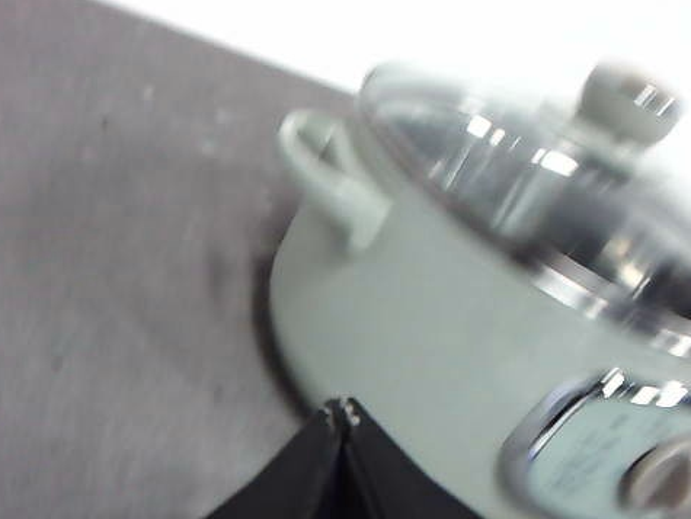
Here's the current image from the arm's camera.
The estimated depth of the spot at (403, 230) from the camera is 10.3 in.
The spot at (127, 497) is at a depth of 9.9 in.
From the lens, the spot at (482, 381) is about 10.0 in away.
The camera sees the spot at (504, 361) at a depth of 9.8 in.
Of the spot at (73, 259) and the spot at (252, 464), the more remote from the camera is the spot at (73, 259).
